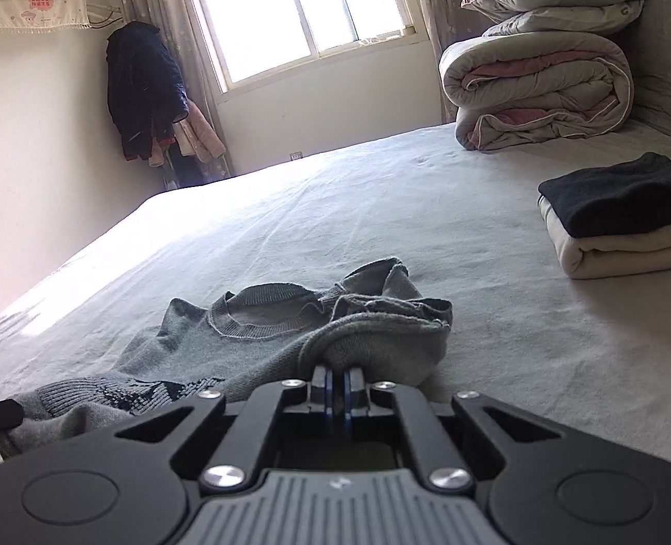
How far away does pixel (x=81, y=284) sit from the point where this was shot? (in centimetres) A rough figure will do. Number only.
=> 83
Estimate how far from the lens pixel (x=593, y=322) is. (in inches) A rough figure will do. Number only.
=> 10
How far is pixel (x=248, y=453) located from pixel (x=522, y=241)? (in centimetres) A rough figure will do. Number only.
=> 43
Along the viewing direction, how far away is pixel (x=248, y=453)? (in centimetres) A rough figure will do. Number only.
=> 6
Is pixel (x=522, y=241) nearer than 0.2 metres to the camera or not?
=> No.
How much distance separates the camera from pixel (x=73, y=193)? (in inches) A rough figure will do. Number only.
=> 70
